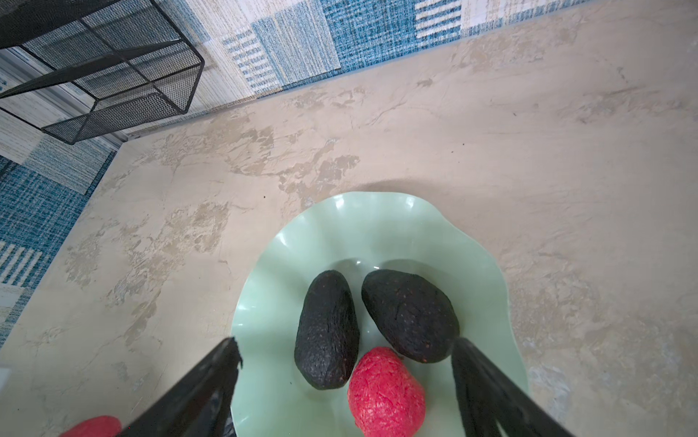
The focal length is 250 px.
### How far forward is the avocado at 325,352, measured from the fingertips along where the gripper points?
68 mm.

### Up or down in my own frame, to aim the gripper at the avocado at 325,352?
Down.

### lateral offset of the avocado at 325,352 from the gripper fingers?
14 mm left.

